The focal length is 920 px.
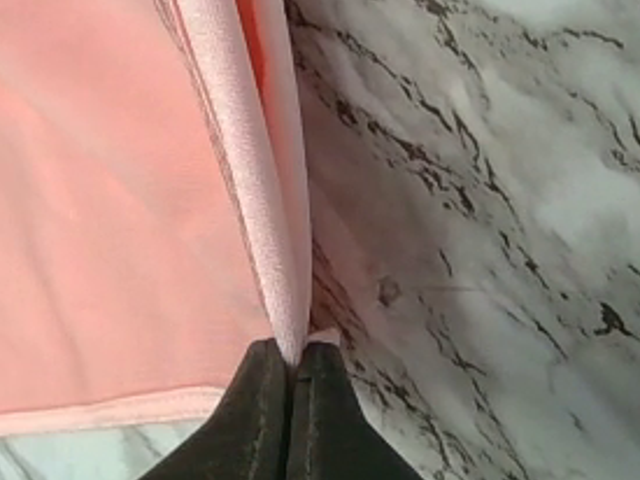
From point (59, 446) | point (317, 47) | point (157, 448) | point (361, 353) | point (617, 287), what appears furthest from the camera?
point (59, 446)

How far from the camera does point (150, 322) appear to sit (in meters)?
0.222

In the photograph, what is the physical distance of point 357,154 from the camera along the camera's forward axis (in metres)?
0.156

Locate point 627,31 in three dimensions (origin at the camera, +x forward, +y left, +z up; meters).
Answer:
(0.116, -0.039, 0.027)

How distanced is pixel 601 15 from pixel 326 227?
0.068 m

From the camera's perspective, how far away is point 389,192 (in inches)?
6.09

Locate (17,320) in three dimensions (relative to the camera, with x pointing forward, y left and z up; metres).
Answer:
(0.271, 0.089, -0.024)

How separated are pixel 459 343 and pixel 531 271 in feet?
0.075

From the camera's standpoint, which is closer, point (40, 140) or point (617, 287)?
point (617, 287)

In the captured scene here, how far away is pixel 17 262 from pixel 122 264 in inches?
2.04

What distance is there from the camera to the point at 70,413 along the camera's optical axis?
0.271 metres

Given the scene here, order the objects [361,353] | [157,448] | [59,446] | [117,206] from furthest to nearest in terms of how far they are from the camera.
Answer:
1. [59,446]
2. [157,448]
3. [117,206]
4. [361,353]

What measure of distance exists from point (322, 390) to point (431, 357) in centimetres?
5.0

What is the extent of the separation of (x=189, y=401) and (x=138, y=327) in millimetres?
22

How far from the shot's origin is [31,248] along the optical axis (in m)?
0.247

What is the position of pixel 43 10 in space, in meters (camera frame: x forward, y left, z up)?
(0.196, 0.059, 0.049)

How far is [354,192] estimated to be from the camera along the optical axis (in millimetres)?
160

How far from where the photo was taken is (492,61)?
13.1 cm

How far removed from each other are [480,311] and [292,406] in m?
0.049

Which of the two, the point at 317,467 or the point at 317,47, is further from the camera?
the point at 317,47

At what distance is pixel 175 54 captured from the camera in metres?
0.173

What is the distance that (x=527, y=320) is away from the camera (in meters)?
0.146
